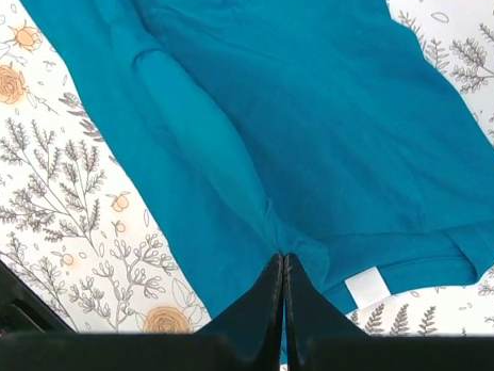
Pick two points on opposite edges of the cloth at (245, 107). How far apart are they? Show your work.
Physical size ≈ 20.9 cm
Edge pixels: (132, 177), (391, 19)
Apparent size = √((391 − 132)² + (177 − 19)²) = 303 px
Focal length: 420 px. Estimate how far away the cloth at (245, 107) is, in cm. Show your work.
Depth = focal length × physical size / apparent size = 420 × 20.9 / 303 = 29.0 cm
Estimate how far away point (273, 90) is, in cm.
28.1
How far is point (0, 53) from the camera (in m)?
0.301
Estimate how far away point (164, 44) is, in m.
0.283
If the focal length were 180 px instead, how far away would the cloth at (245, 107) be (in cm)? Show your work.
Depth = focal length × physical size / apparent size = 180 × 20.9 / 303 = 12.4 cm
